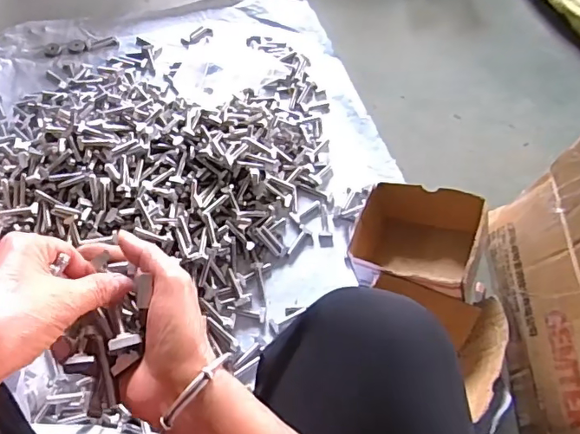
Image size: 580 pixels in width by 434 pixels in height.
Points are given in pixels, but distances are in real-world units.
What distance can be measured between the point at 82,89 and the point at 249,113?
0.28 metres

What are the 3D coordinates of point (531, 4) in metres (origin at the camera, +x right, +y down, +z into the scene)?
(0.494, -0.448, 1.091)

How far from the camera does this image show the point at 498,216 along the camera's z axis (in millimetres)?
788

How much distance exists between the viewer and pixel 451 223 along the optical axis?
2.366ft

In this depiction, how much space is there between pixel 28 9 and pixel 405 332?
3.088ft

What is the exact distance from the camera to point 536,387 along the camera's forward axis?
674 millimetres

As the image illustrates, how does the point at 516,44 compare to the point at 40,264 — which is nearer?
the point at 40,264

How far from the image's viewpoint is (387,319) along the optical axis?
1.190 feet

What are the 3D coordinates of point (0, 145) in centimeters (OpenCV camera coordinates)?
(-46.9, -11.5, 72.8)

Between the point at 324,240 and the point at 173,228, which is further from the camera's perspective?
the point at 324,240

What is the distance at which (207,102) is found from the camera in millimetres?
806

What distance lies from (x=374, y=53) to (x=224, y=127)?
1.260ft

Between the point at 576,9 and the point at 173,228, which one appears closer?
the point at 173,228

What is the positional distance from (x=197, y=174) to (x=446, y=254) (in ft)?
1.21

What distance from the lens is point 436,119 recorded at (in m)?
0.92

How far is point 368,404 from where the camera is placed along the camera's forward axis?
1.170 feet

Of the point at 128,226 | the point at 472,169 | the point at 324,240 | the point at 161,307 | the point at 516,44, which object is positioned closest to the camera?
the point at 161,307

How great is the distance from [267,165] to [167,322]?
490mm

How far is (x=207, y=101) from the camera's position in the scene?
808 millimetres

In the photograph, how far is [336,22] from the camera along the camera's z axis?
1.00 meters

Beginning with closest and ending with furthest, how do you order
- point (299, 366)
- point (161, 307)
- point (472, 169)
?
1. point (161, 307)
2. point (299, 366)
3. point (472, 169)

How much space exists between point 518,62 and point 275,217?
1.912ft

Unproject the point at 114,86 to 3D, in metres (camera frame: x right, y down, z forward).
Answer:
(-0.294, -0.220, 0.776)
